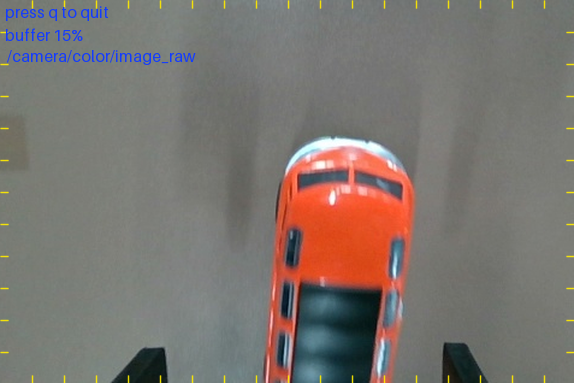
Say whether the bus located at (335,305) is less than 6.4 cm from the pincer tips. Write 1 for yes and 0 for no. 1
